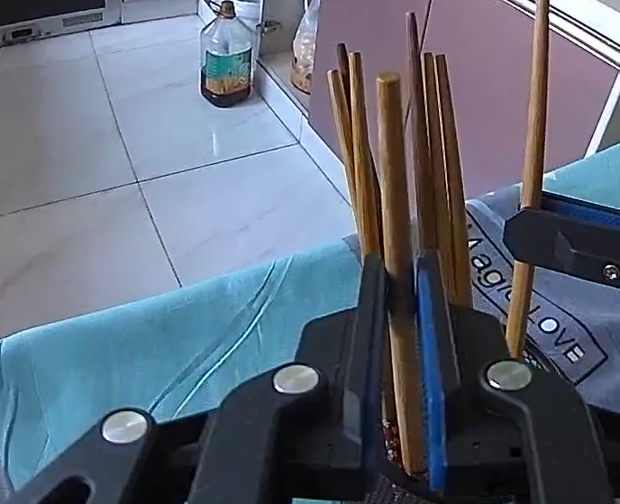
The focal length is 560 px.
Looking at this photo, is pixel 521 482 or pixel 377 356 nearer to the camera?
pixel 521 482

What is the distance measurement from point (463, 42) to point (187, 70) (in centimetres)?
134.2

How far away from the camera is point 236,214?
1.495 metres

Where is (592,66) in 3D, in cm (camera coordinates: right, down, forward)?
(41.5, -26.3, 70.6)

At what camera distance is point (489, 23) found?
0.816 meters

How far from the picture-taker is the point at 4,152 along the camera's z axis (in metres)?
1.565

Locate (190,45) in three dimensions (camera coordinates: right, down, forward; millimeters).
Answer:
(-502, -806, 2099)

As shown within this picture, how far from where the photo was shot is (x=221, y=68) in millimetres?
1748

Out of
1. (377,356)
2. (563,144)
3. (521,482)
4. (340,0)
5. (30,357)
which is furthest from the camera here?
(340,0)

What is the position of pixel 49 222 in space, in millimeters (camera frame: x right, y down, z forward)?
(-717, -47, 1406)

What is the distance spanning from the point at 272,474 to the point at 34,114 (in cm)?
195.2

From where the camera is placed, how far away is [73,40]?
2.069m

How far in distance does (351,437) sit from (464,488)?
18 mm

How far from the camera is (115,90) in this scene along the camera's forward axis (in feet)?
6.070

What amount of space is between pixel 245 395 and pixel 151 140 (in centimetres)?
171.0

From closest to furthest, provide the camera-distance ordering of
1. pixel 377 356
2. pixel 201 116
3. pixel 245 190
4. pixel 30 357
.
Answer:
pixel 377 356 → pixel 30 357 → pixel 245 190 → pixel 201 116

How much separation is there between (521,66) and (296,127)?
989mm

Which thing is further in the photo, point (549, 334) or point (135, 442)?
point (549, 334)

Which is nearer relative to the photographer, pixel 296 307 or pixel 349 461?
pixel 349 461

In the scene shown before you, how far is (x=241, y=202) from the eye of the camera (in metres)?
1.532

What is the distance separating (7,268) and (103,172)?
427mm

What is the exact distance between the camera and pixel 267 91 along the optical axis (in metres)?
1.828

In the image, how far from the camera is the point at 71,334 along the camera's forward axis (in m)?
0.349
